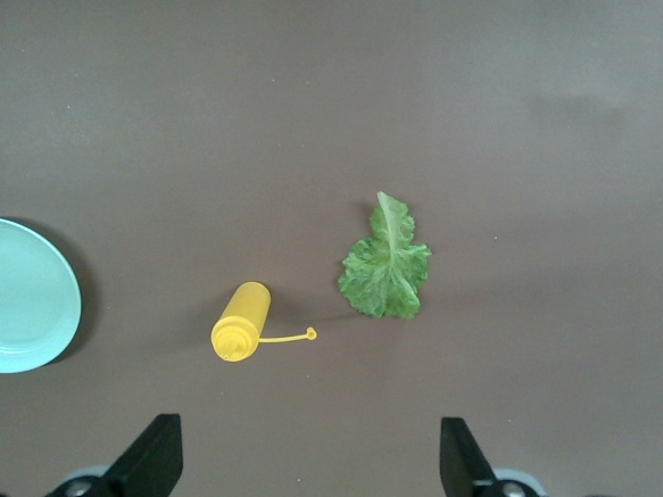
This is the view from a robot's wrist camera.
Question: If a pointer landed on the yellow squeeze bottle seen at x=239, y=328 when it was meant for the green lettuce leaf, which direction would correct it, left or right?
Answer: right

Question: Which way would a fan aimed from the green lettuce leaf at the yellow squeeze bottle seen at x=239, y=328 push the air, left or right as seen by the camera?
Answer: left

